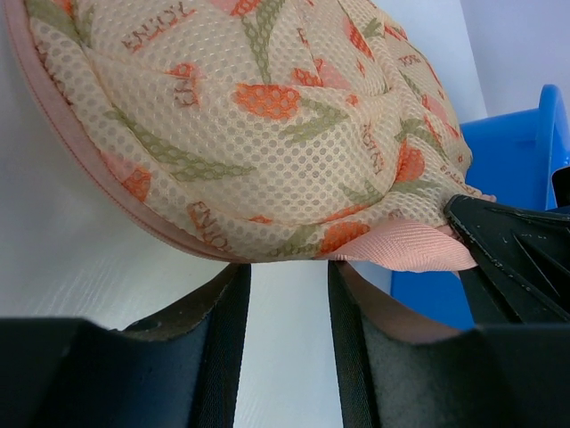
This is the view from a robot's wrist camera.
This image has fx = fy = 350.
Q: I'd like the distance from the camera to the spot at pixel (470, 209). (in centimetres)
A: 14.9 cm
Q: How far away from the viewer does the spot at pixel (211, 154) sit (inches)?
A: 3.8 in
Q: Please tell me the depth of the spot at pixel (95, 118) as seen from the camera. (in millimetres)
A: 87 mm
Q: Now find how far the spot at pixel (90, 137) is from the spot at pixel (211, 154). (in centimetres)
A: 3.1 cm
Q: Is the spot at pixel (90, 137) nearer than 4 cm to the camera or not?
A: no
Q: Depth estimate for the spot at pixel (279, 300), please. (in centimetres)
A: 23.9 cm
